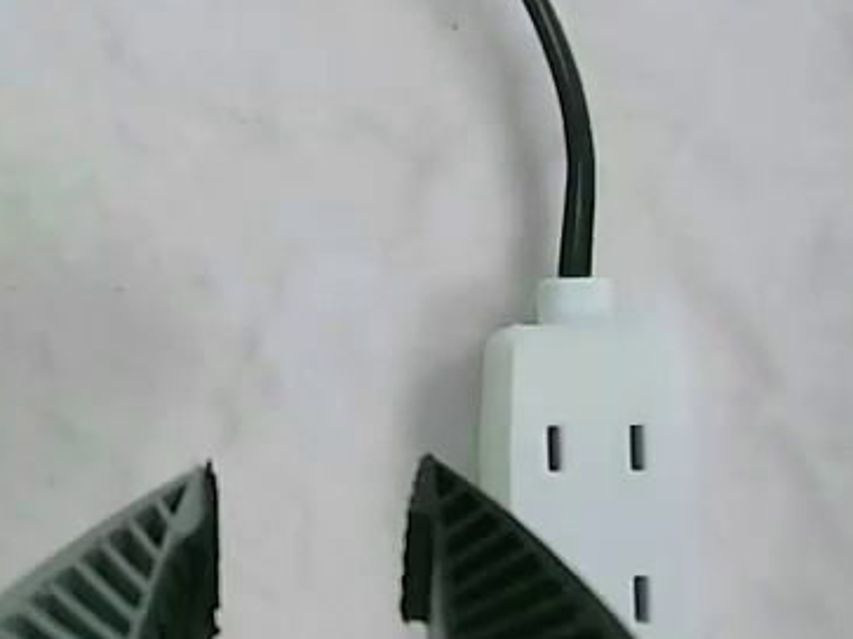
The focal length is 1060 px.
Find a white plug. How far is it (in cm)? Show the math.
Position in the image: (586, 419)
Opposite edges: (480, 471), (686, 462)
Size in the image = sqrt((686 - 480)**2 + (471 - 462)**2) = 206 px
Actual size ~ 3.0 cm
Distance = focal length * actual size / size in the image = 1060 * 3.0 / 206 = 15.4 cm
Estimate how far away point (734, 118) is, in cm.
17.2
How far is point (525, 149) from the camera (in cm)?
17.5
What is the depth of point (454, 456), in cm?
17.4
